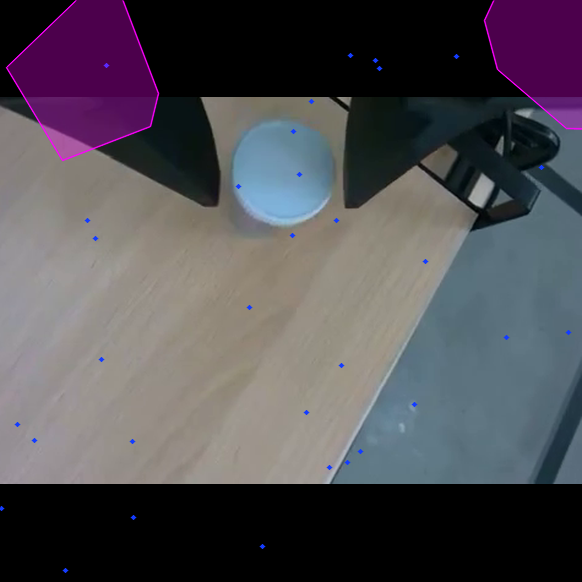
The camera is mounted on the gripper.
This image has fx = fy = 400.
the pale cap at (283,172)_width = 0.025m.
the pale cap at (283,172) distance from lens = 0.096m.
